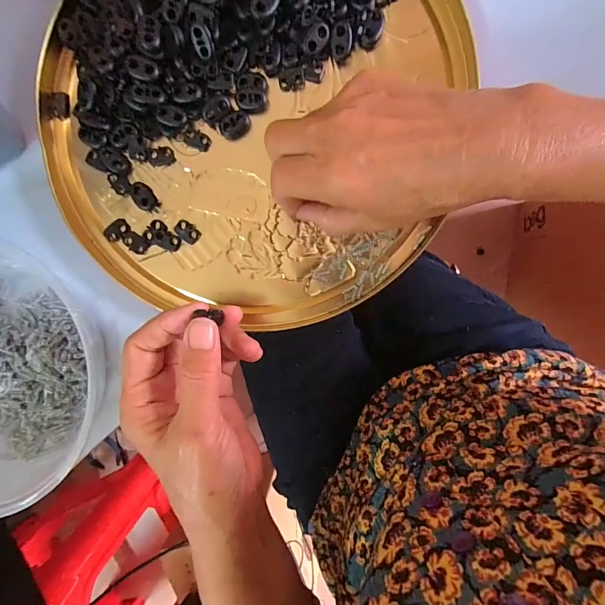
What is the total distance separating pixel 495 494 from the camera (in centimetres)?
21.5

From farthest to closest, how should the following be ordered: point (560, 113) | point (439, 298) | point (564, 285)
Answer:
point (564, 285)
point (439, 298)
point (560, 113)

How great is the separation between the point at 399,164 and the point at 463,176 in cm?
3.2

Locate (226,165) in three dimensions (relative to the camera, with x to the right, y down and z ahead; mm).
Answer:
(-55, -100, 270)

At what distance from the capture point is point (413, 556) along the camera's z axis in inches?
8.01

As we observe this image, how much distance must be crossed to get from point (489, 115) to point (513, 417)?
206mm

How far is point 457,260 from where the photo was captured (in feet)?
3.266

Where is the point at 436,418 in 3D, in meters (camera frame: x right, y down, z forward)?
(0.111, 0.096, 0.309)

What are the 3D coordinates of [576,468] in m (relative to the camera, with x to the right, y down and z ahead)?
(0.144, 0.087, 0.195)

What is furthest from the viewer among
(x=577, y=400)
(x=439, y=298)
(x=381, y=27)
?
(x=439, y=298)

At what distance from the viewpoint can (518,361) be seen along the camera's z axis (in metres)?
0.335

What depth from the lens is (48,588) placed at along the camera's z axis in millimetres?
669

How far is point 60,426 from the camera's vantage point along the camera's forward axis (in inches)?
11.26

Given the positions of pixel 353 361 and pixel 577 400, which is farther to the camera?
pixel 353 361

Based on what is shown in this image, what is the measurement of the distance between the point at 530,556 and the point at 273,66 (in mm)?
320

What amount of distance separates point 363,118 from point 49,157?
0.231m

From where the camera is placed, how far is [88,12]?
0.830ft

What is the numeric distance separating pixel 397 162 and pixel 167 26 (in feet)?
0.594

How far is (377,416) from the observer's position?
34.3cm

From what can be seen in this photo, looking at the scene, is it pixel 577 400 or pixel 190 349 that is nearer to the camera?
pixel 190 349

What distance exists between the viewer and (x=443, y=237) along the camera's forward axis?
1.025m

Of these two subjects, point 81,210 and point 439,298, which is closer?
point 81,210

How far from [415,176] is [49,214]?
27.3cm
